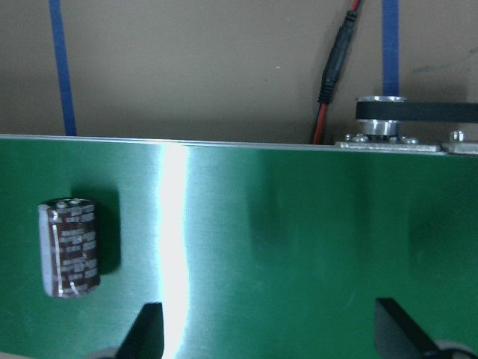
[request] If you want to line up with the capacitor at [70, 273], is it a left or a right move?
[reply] left
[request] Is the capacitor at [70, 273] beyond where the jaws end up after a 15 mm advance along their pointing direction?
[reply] yes
